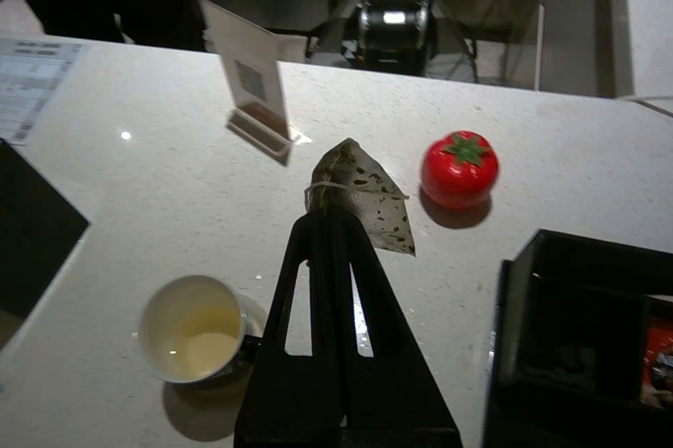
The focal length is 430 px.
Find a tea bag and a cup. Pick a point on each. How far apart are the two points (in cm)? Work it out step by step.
Tea bag: pixel (360, 196), depth ≈ 14.2 cm
Cup: pixel (191, 336), depth ≈ 36.8 cm
Offset in the image plane ≈ 14.9 cm
Depth offset = 36.8 − 14.2 = 22.6 cm
Distance = √(offset in the image plane² + depth offset²) = √(14.9² + 22.6²) = 27.1 cm
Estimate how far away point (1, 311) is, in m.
0.410
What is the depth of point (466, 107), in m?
0.504
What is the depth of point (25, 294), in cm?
42.8
